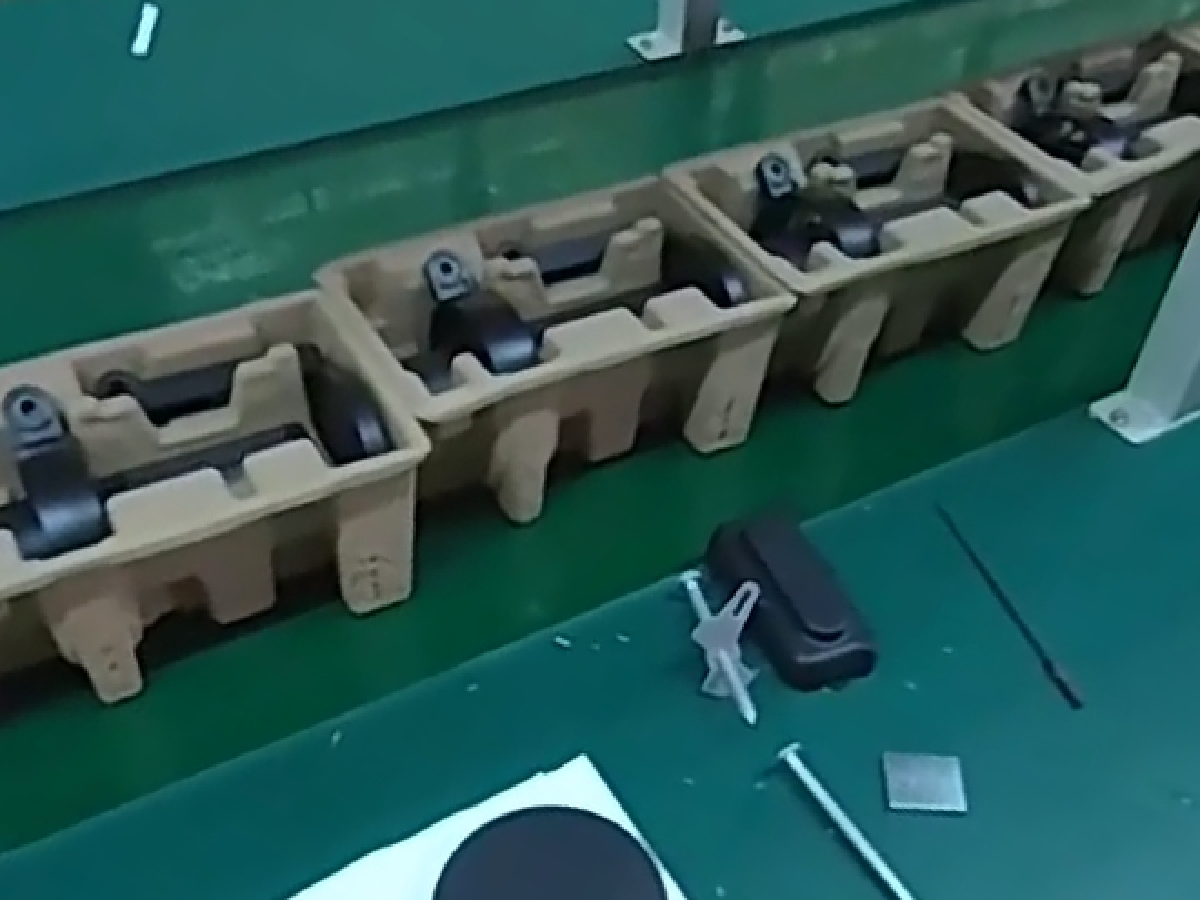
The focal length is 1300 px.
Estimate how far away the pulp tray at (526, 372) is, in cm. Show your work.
Opposite edges: (405, 402), (763, 270)
True size ≈ 21.4 cm
Size in the image = √((763 - 405)² + (402 - 270)²) = 382 px
Depth = focal length × true size / size in the image = 1300 × 21.4 / 382 = 72.8 cm
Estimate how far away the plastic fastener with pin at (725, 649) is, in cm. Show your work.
Opposite edges: (752, 582), (748, 725)
True size ≈ 7.0 cm
Size in the image = √((752 - 748)² + (725 - 582)²) = 143 px
Depth = focal length × true size / size in the image = 1300 × 7.0 / 143 = 63.6 cm
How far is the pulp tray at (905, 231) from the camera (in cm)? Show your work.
Opposite edges: (668, 170), (1088, 202)
True size ≈ 26.5 cm
Size in the image = √((1088 - 668)² + (202 - 170)²) = 421 px
Depth = focal length × true size / size in the image = 1300 × 26.5 / 421 = 81.8 cm
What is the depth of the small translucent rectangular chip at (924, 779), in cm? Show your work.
Opposite edges: (884, 782), (964, 782)
True size ≈ 3.7 cm
Size in the image = 964 - 884 = 80 px
Depth = focal length × true size / size in the image = 1300 × 3.7 / 80 = 60.1 cm
